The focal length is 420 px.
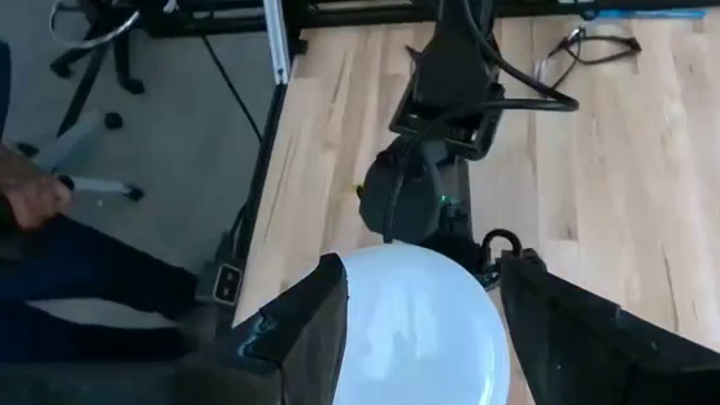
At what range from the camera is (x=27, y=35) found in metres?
2.014

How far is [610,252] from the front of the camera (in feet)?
1.461

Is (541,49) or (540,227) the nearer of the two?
(540,227)

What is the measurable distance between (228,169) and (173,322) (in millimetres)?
532

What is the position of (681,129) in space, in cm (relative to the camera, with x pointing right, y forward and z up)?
(38.8, 47.6, 8.9)

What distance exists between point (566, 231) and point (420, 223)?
25.1 centimetres

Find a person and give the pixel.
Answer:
[20,195]

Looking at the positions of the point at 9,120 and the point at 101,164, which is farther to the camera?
the point at 9,120

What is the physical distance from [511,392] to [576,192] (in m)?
0.238

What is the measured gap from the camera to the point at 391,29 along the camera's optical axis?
0.640m

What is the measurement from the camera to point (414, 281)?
183 mm

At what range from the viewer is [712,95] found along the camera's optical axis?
481 millimetres

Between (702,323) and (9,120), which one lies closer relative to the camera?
(702,323)

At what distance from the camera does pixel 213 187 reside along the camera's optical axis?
150.2 cm

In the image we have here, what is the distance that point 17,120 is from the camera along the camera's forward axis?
5.944ft

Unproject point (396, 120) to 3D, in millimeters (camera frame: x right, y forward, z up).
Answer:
(30, 343, 67)

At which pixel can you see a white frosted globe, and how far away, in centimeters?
(413, 356), 17.3 centimeters

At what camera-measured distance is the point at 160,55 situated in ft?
6.002

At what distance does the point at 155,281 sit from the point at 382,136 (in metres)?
0.819
